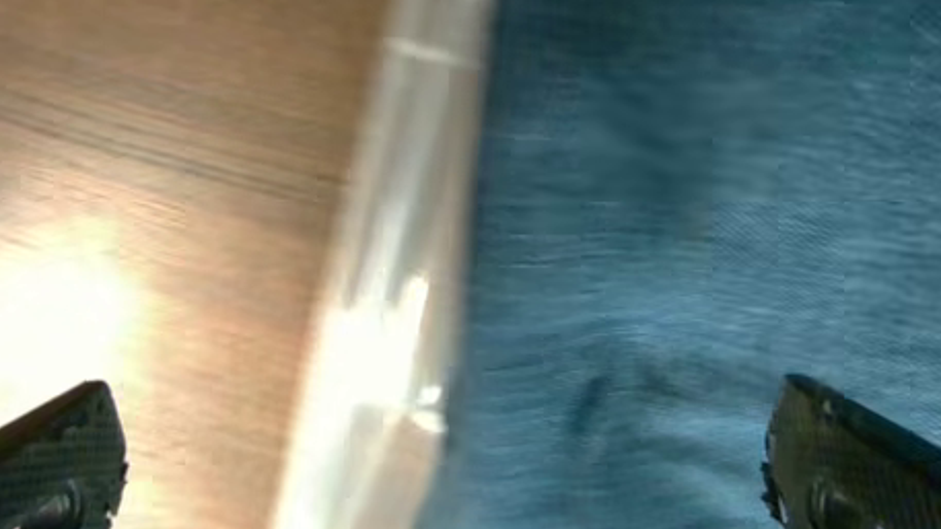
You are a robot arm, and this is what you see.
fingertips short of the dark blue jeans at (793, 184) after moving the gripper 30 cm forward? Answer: No.
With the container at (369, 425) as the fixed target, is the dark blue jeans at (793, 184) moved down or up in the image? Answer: Down.
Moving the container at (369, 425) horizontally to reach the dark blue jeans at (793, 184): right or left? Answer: Right.
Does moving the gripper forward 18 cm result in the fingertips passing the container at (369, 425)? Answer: Yes.
